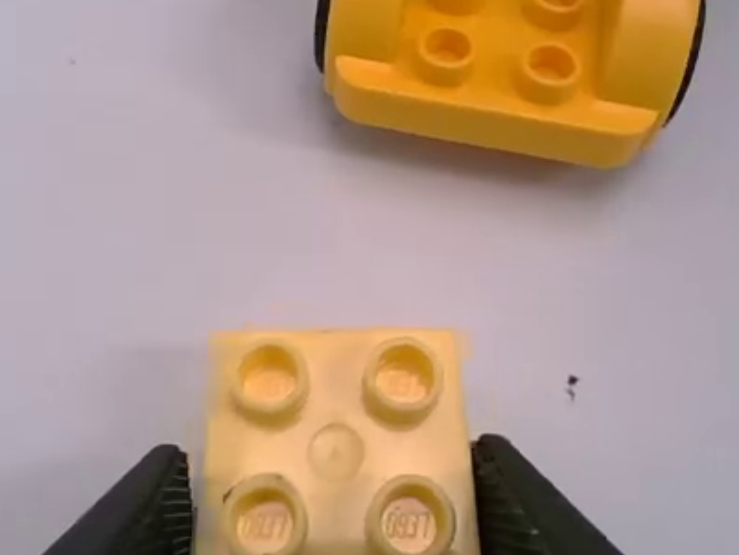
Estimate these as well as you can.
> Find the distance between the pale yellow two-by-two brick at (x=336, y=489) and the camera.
Looking through the camera, the pale yellow two-by-two brick at (x=336, y=489) is about 3.4 in away.
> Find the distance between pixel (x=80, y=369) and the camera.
Seen from the camera, pixel (x=80, y=369) lies at a depth of 4.4 in.
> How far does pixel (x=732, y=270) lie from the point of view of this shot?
Pixel (x=732, y=270) sits 4.9 in from the camera.
